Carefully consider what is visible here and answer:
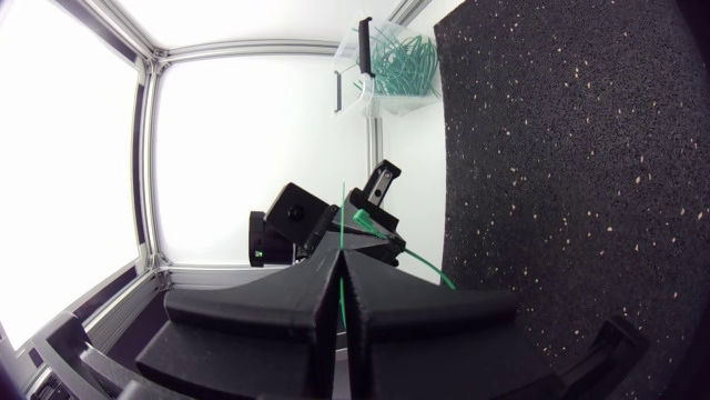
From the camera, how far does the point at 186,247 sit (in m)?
0.698

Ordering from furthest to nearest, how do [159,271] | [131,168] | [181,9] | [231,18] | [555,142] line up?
[159,271] → [131,168] → [231,18] → [181,9] → [555,142]

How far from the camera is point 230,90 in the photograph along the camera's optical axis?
695mm

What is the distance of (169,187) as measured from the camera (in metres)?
0.671

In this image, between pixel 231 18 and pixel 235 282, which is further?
pixel 235 282

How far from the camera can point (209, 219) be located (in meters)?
0.713

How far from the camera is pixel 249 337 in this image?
0.120ft

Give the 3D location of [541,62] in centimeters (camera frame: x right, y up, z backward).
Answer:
(23.9, 15.1, -20.7)

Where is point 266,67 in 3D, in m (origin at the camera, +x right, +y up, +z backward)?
(-0.248, 0.383, -0.715)

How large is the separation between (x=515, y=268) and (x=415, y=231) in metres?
0.321

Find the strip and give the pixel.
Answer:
(341, 282)

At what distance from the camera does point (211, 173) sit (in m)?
0.705

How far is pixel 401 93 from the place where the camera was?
0.428 meters

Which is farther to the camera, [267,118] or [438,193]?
[267,118]

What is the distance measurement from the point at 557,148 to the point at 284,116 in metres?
0.707

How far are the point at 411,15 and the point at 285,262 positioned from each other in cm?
59.6

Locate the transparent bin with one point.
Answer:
[401,61]

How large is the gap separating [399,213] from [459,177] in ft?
0.955

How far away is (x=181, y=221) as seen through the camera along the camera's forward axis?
2.259 feet
